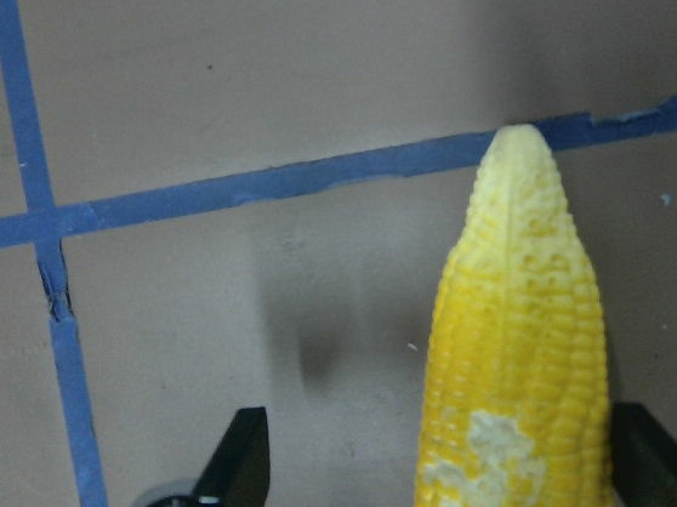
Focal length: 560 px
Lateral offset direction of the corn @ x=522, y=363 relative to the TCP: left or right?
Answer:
Right.
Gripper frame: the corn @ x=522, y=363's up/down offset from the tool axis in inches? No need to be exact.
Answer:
Up by 1 inch.
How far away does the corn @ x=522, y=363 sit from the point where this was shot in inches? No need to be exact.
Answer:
Roughly 5 inches.
